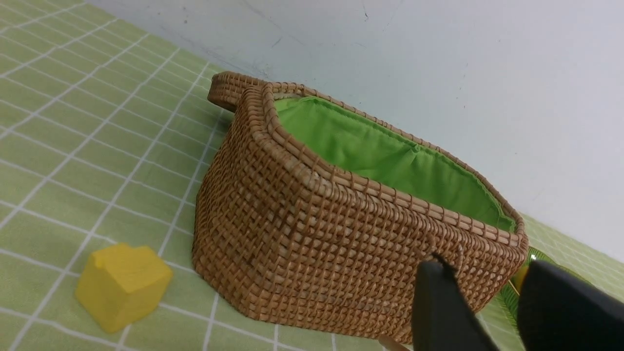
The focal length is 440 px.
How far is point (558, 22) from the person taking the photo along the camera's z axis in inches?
26.85

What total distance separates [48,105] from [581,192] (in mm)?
878

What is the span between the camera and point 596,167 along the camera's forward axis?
0.819 metres

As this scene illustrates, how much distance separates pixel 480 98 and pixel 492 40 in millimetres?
95

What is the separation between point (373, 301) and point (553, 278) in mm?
240

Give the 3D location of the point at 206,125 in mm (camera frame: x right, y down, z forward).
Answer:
(-126, -64, 510)

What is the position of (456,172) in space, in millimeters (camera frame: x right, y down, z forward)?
(143, -8, 447)

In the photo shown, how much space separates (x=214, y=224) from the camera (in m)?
0.316

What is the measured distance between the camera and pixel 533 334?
0.111m

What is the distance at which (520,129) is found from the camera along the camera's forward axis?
30.47 inches

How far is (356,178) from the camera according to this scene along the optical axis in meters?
0.282

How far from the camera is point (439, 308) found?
88mm

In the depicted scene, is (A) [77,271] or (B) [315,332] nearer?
(A) [77,271]

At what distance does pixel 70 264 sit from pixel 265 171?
132 mm

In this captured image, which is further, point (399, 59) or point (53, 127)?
point (399, 59)

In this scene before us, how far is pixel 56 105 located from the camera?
39.7cm

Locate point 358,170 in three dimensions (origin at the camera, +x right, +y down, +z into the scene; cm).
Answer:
(4.3, -1.0, 44.4)

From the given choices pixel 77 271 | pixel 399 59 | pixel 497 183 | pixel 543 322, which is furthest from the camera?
pixel 497 183

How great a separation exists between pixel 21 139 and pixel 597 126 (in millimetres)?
843

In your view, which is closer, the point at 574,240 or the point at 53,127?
the point at 53,127

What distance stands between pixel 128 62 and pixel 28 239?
1.078ft

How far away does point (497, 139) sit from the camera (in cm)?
78.3

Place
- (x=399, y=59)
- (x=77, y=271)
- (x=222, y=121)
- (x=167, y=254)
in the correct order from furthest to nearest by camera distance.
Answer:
(x=399, y=59)
(x=222, y=121)
(x=167, y=254)
(x=77, y=271)
